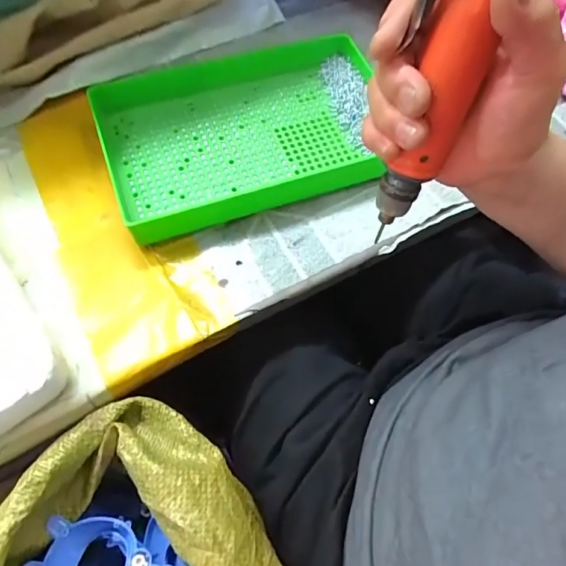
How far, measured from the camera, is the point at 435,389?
328mm

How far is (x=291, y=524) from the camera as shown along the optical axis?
1.160 feet

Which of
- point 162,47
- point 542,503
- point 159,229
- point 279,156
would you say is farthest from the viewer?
point 162,47

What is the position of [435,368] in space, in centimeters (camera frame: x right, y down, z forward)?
(11.9, 6.7, 35.8)

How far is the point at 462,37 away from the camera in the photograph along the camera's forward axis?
0.209 metres

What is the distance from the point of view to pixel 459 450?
27.2 cm

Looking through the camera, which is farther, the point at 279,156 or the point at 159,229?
the point at 279,156

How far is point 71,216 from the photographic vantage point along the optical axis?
0.370 metres

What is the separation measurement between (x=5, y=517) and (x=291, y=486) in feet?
0.630

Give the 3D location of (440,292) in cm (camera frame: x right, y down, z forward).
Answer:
(14.6, 0.9, 42.6)

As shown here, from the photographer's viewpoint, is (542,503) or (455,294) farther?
(455,294)

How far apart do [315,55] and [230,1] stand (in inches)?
4.12

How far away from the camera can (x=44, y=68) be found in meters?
0.406

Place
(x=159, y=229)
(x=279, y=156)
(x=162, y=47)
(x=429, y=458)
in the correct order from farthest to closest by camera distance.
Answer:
(x=162, y=47), (x=279, y=156), (x=159, y=229), (x=429, y=458)

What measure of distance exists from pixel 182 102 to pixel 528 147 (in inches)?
11.41

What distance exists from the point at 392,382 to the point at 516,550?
0.228 metres

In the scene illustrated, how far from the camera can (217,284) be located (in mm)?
347

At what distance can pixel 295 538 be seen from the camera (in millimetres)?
350

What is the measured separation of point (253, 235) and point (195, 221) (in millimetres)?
48

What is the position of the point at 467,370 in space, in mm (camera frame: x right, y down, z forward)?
(130, 61, 322)

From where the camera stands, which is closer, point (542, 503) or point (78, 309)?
point (542, 503)

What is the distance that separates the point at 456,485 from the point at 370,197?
230 mm

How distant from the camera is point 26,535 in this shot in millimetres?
300
